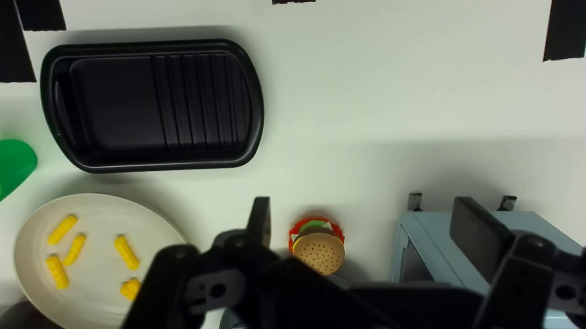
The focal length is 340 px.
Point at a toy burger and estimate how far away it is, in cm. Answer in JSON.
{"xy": [319, 252], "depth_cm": 43.2}
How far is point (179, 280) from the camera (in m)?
0.096
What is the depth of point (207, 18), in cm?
38.6
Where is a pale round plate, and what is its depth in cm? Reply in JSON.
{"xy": [94, 292], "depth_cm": 51.5}
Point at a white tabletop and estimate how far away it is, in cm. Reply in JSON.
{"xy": [348, 105], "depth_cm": 42.3}
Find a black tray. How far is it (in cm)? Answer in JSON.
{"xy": [121, 105], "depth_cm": 41.7}
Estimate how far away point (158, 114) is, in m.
0.421
